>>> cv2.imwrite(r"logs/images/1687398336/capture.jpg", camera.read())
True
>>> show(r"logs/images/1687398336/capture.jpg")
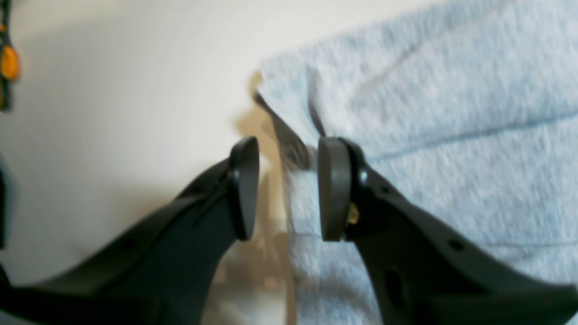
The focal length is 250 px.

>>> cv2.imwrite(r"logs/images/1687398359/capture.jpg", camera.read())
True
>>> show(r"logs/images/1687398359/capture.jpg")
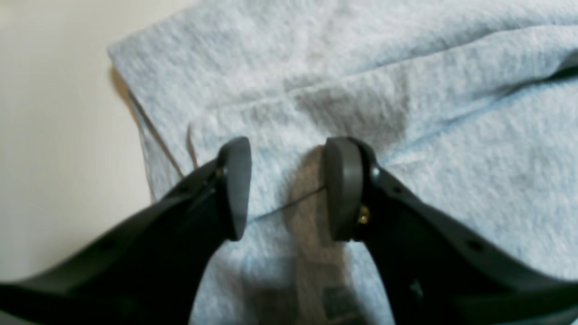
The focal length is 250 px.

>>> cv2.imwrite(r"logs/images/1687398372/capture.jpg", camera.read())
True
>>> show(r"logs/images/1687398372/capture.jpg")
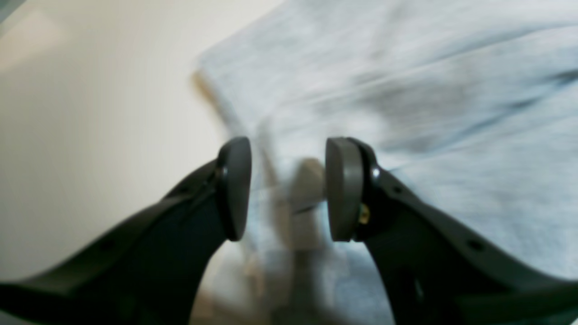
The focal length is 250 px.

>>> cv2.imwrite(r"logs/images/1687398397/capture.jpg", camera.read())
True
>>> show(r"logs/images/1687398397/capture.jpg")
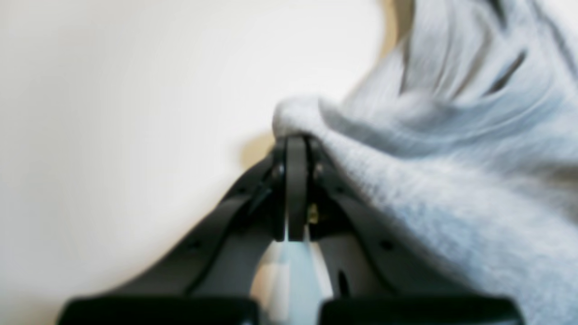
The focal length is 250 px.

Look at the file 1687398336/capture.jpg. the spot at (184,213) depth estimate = 7.0 cm.
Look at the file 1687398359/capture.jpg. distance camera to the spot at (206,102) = 13.1 cm.
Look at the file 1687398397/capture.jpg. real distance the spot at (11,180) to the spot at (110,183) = 6.8 cm.
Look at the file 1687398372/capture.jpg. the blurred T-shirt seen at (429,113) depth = 12.2 cm.
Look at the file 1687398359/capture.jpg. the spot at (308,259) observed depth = 11.7 cm.
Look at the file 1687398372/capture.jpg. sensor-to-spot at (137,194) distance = 18.7 cm.
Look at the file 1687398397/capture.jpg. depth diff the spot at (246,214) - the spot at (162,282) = 2.5 cm.
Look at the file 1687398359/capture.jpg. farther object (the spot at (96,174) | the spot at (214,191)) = The spot at (96,174).
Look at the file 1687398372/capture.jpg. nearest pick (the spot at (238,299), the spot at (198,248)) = The spot at (198,248).
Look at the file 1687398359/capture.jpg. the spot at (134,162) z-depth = 13.0 cm.
